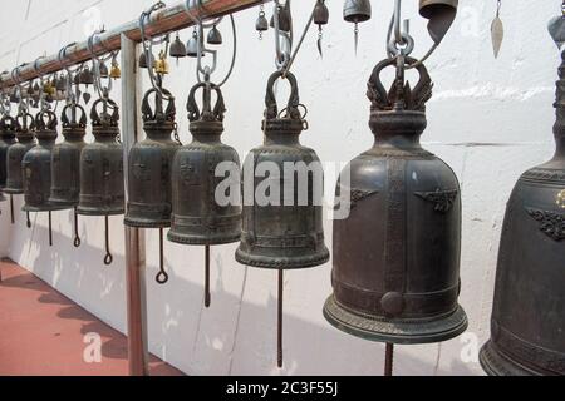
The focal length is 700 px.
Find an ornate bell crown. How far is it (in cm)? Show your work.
Location: (399, 88)
Opposite edges: (368, 89), (432, 88)
Size in pixels = √((432 - 368)² + (89 - 88)²) = 64 px
True size ≈ 12.7 cm
Distance from the camera = focal length · true size / size in pixels = 700 · 12.7 / 64 = 138.9 cm
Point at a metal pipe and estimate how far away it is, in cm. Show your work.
Location: (131, 232)
Opposite edges: (123, 34), (138, 375)
Size in pixels = √((138 - 123)² + (375 - 34)²) = 341 px
True size ≈ 113.3 cm
Distance from the camera = focal length · true size / size in pixels = 700 · 113.3 / 341 = 232.6 cm
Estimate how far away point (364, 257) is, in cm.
137.6
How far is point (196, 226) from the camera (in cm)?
178.5
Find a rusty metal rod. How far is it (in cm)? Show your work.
Location: (389, 360)
Opposite edges: (388, 376), (391, 343)
Size in pixels = √((391 - 388)² + (376 - 343)²) = 33 px
True size ≈ 6.9 cm
Distance from the camera = focal length · true size / size in pixels = 700 · 6.9 / 33 = 146.4 cm
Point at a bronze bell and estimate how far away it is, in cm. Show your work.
Location: (289, 197)
Opposite edges: (281, 72), (281, 365)
Size in pixels = 365 - 72 = 293 px
True size ≈ 67.8 cm
Distance from the camera = focal length · true size / size in pixels = 700 · 67.8 / 293 = 162.0 cm
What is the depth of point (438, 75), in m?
1.96
